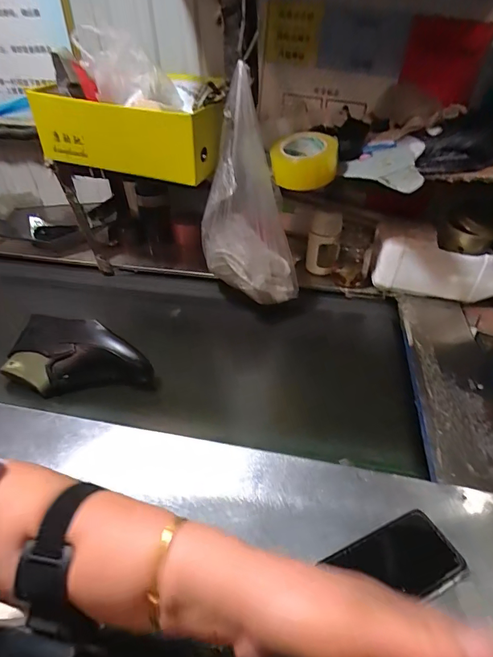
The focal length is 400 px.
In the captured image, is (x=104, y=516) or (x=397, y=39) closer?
(x=104, y=516)

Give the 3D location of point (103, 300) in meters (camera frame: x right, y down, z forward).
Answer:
(-0.335, -0.066, 0.941)

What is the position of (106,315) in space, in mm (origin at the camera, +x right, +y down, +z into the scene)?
(-334, -31, 959)

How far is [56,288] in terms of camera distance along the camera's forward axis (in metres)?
0.97

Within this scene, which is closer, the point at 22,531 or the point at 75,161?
the point at 22,531

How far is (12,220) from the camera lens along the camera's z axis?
107.8 cm

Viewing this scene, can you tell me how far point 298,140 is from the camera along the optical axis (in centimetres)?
77.5

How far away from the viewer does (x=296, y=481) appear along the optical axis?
1.726 ft

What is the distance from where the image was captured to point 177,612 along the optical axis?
220mm

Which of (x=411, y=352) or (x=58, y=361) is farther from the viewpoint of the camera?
(x=411, y=352)

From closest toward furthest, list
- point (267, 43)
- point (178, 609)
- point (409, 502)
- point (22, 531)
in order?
point (178, 609)
point (22, 531)
point (409, 502)
point (267, 43)

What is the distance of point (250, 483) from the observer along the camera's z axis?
0.53 metres

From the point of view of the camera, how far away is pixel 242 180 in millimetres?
750

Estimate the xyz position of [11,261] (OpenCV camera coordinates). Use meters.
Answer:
(-0.611, -0.174, 1.044)

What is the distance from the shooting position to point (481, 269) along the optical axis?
85.3cm

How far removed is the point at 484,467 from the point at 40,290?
98.0 centimetres

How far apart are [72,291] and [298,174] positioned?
0.60 meters

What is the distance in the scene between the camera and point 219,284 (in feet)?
3.19

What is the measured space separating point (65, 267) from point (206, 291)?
373mm

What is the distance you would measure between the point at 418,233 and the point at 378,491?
60.5cm

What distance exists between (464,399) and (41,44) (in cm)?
108.7

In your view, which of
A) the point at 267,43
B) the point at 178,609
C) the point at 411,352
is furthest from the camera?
the point at 267,43

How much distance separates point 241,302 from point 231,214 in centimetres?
22.9
